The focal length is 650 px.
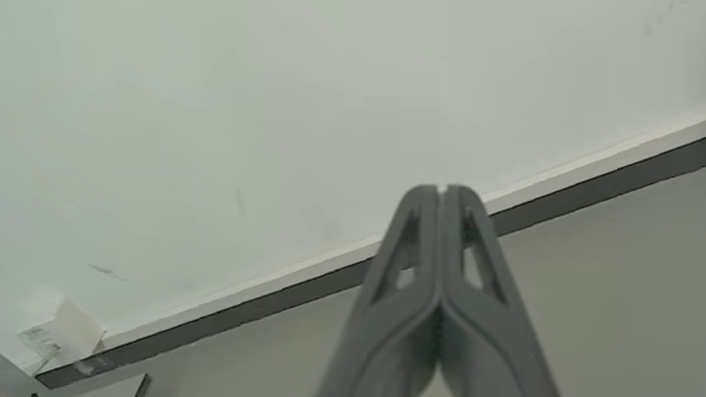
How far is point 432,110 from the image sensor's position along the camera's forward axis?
28.91 inches

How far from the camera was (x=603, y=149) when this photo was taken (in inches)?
28.58

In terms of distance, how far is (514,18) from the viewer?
644 millimetres

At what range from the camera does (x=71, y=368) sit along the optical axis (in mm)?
1116

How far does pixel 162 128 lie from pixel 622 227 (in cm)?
57.4

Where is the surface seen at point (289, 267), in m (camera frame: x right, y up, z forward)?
(-0.090, -0.097, 0.942)

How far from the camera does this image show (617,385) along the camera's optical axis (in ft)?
1.942

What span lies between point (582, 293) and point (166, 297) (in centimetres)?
63.1

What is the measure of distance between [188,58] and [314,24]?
6.16 inches

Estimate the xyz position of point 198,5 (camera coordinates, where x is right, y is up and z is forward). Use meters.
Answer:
(-0.165, 0.208, 0.703)

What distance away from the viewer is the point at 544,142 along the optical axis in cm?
73.6

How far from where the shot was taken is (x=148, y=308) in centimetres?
105.3

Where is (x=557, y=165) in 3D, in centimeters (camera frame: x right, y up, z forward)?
(24.8, 4.1, 75.2)

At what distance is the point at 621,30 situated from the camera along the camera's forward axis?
24.77 inches

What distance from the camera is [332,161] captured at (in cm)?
80.7

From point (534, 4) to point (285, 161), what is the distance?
14.29 inches

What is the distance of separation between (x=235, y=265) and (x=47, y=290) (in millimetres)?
321
